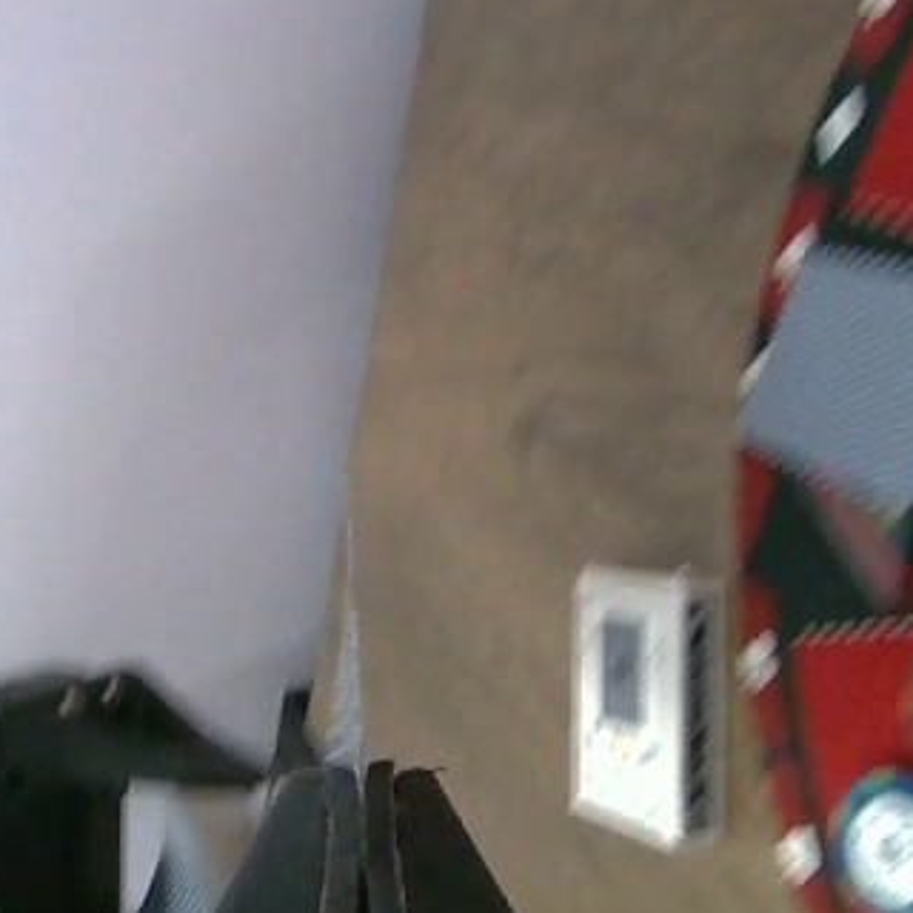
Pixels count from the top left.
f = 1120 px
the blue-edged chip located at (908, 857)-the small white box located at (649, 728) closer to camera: the blue-edged chip
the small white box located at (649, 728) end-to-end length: 9 centimeters
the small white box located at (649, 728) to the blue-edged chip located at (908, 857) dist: 11 centimeters
